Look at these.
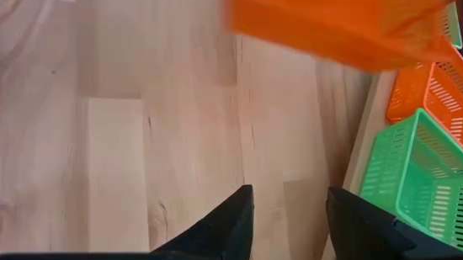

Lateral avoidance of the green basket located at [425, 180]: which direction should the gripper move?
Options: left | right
left
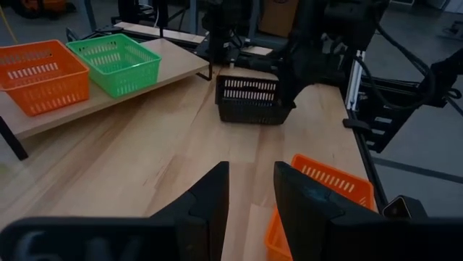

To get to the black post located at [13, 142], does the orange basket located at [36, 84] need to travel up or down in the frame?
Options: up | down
down
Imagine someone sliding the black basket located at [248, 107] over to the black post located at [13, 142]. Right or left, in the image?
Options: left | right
left
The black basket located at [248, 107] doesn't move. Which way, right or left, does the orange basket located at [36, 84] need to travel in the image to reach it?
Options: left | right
right
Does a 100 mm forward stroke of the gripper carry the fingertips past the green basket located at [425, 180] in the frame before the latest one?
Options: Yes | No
No
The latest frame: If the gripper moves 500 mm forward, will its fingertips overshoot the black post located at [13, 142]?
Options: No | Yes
Yes
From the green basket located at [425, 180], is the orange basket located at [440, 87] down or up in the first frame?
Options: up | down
up
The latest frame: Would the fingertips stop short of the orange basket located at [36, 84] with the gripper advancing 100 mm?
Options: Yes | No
Yes
